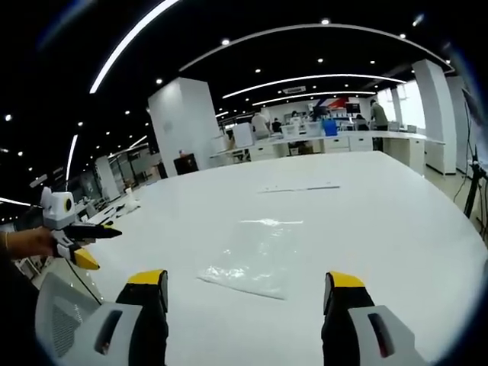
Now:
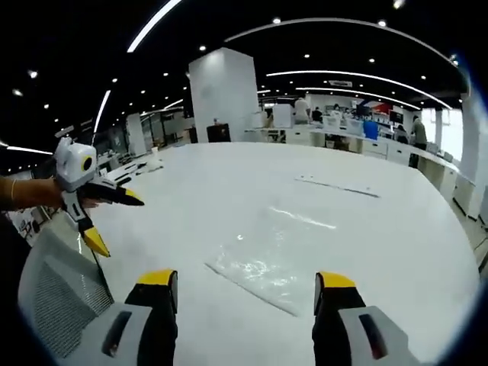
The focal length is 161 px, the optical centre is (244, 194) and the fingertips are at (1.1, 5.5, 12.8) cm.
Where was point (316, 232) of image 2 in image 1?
[291, 231]
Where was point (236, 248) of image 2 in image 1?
[222, 259]
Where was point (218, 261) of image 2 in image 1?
[208, 273]
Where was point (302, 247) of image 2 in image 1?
[279, 246]
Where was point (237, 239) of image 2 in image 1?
[222, 253]
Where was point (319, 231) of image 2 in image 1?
[293, 230]
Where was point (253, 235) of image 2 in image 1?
[234, 246]
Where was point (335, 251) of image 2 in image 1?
[310, 242]
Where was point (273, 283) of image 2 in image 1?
[259, 278]
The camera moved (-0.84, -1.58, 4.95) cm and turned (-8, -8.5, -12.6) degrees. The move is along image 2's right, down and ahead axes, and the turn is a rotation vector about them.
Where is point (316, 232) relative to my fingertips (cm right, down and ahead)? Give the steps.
In image 1: (291, 231)
Lens distortion: too large to triangulate
Estimated depth ≈ 29.0 cm
Right of the camera ≈ 14.2 cm
Down from the camera ≈ 7.5 cm
From the fingertips = (right, down, depth) − fingertips = (14.2, 7.5, 29.0) − (1.1, 5.5, 12.8) = (13.1, 2.0, 16.2) cm
Between the fingers? no
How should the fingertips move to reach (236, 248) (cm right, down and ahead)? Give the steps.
In image 1: (222, 259)
Lens distortion: too large to triangulate
Estimated depth ≈ 27.7 cm
Right of the camera ≈ -1.5 cm
Down from the camera ≈ 9.7 cm
From the fingertips = (right, down, depth) − fingertips = (-1.5, 9.7, 27.7) − (1.1, 5.5, 12.8) = (-2.6, 4.2, 14.9) cm
Between the fingers? no
